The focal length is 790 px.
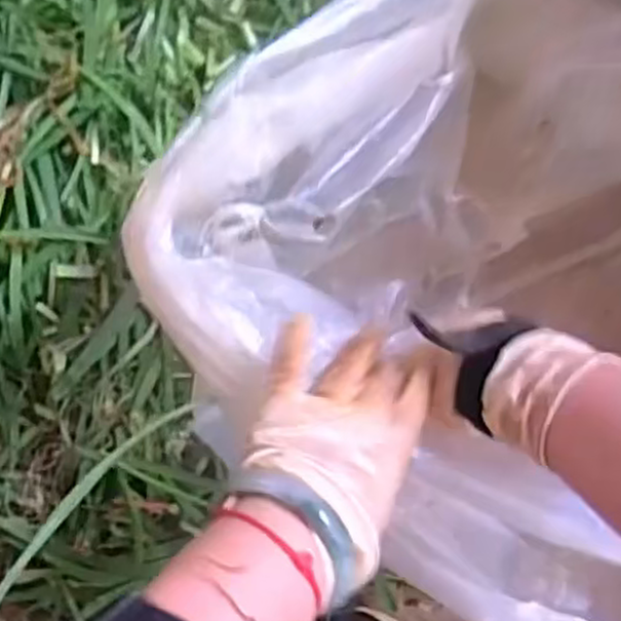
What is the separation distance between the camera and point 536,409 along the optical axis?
1.246 ft

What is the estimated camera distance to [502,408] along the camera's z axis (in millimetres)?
393

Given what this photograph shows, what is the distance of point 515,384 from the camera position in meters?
0.388

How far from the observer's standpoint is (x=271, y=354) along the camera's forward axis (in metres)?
0.401

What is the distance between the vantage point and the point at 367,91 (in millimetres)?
518

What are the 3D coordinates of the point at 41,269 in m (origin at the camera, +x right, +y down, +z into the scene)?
(-0.215, -0.027, 0.637)

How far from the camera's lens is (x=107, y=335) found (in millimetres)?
631

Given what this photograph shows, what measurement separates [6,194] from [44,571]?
11.78 inches

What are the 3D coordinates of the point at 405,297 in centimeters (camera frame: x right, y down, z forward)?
(8.0, -0.4, 68.4)

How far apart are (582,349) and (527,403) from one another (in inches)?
1.56

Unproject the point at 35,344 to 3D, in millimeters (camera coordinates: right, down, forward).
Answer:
(-221, 32, 628)

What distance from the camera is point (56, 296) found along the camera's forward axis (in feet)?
2.086

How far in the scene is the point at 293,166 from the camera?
501mm

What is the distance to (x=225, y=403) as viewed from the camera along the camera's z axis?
0.424 metres
